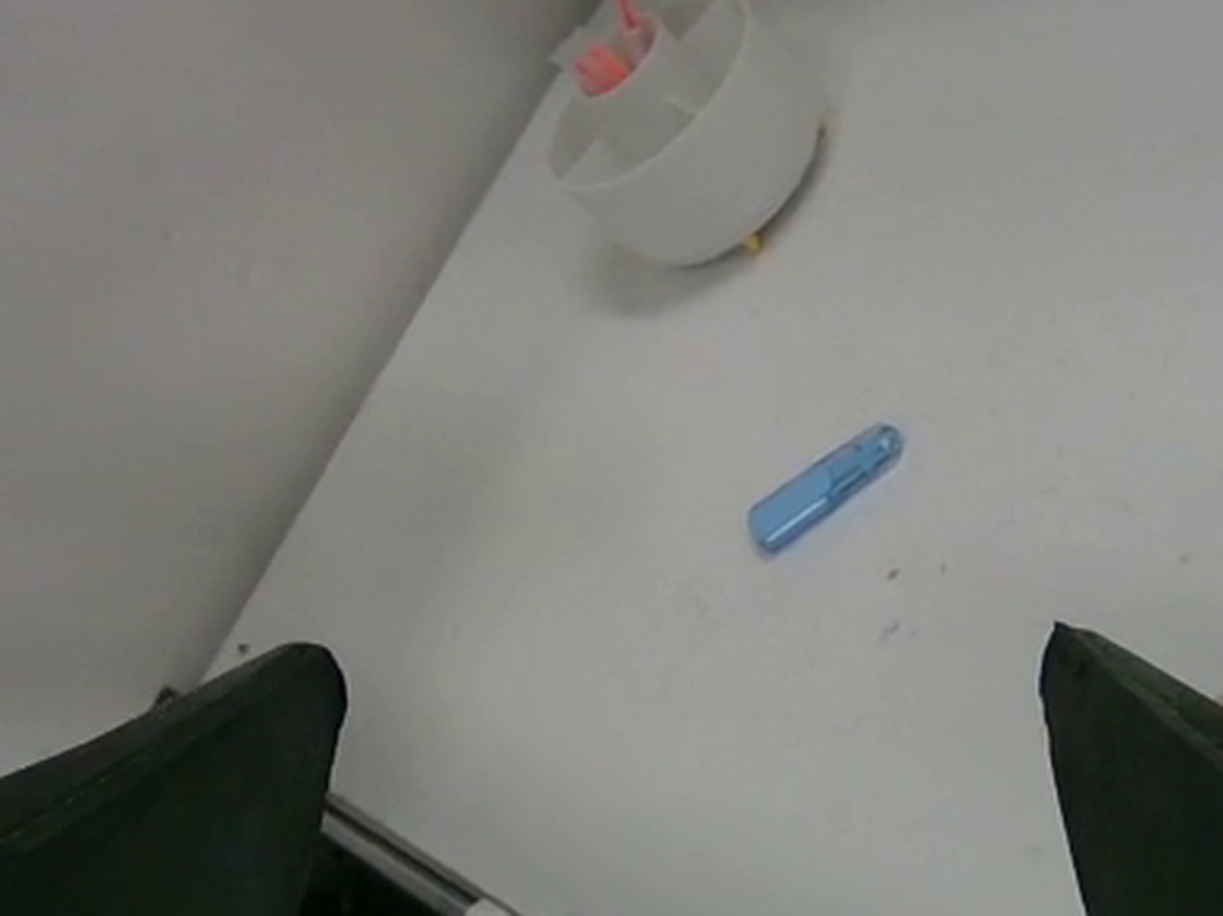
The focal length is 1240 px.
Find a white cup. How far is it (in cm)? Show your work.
Position in the image: (695, 151)
Edges: (603, 226), (782, 47)
Size in the image = sqrt((782 - 603)^2 + (226 - 47)^2) = 253 px
Actual size ≈ 14.1 cm
Distance = focal length * actual size / size in the image = 1240 * 14.1 / 253 = 69.1 cm
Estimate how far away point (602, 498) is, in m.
0.699
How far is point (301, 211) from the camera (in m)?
0.910
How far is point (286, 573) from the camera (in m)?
0.875
